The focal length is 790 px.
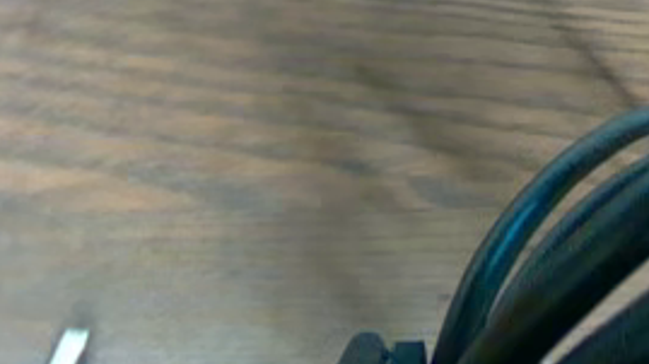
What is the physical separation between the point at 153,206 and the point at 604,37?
0.201 metres

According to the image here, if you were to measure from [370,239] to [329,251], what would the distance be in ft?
0.053

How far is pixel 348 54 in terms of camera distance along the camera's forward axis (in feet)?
1.057

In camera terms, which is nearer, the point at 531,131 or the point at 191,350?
the point at 191,350

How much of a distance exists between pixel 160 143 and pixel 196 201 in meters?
0.027

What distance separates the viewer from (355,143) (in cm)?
31.4

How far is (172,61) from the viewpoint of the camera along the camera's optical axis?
1.041 feet

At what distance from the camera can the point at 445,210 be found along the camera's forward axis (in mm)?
311

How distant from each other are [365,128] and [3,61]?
0.139 metres

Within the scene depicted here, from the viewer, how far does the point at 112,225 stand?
30.3 centimetres

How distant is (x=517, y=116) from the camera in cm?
32.0

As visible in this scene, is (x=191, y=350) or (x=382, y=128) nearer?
(x=191, y=350)

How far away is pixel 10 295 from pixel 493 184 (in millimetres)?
181

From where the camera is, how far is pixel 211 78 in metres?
0.317

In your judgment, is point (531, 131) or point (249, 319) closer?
point (249, 319)

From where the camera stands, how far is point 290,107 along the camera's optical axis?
1.037 feet

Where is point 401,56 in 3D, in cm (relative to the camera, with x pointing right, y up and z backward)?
(3.3, 5.2, -32.3)

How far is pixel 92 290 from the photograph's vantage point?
0.978ft

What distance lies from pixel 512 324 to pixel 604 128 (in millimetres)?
259

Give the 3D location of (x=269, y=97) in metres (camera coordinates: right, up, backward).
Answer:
(-0.021, 0.034, -0.316)

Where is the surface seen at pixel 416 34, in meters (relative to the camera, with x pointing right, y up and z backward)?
(0.039, 0.062, -0.325)
